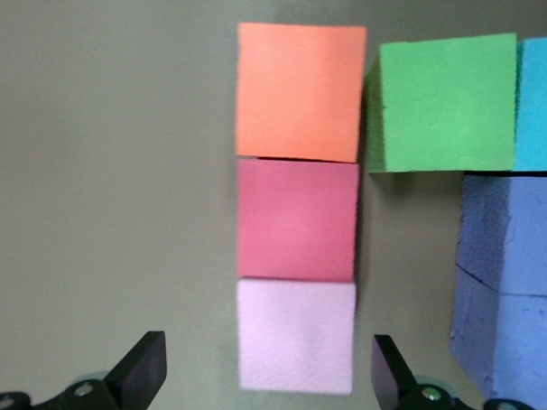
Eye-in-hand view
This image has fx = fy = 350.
To aim the TCP right at the orange block located at (300, 83), is that up or down in the image?
Answer:
up
Looking at the image, how far left or right of the fingertips is the orange block located at (300, 83), in inches?
Answer:
right 0.6 in
Under 1.3 in from my fingertips to the pink block located at (295, 324)?
Answer:
yes
At what distance from the camera does the orange block located at (300, 83) appear, in inches?
Answer:
6.5 in
